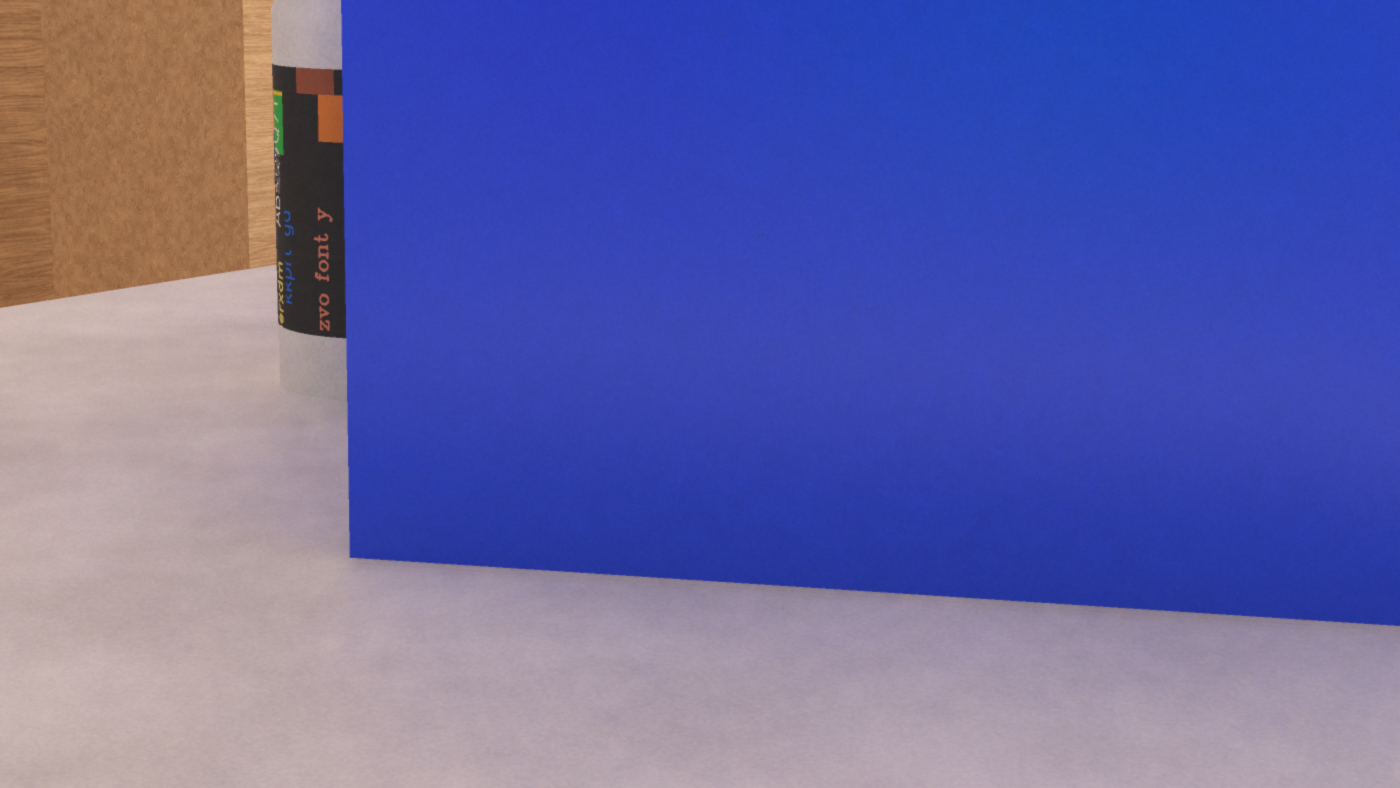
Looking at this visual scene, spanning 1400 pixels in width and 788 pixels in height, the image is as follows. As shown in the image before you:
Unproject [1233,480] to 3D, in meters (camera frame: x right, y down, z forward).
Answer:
(0.086, 0.014, 0.314)

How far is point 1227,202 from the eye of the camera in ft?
1.002

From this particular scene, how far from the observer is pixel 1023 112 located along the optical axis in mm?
307

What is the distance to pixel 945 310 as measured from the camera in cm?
31.5

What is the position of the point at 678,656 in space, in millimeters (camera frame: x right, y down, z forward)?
(-3, 40, 295)

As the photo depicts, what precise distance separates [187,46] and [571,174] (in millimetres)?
2279

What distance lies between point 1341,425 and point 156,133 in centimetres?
238.6

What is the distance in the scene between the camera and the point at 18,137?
415.5 cm

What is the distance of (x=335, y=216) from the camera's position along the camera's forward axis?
449mm

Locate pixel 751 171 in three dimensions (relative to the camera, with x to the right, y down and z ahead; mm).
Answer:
(8, -36, 314)

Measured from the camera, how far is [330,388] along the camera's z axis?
459 mm

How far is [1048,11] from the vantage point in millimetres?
303

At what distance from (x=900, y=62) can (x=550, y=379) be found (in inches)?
3.07

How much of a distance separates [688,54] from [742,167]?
0.020 m

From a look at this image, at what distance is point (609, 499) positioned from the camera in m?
0.329

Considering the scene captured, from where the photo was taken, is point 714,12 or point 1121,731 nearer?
point 1121,731

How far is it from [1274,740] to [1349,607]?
5.7 centimetres

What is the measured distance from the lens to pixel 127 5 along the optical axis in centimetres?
251.8

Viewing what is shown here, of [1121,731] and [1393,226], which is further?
[1393,226]

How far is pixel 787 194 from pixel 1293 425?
89 millimetres
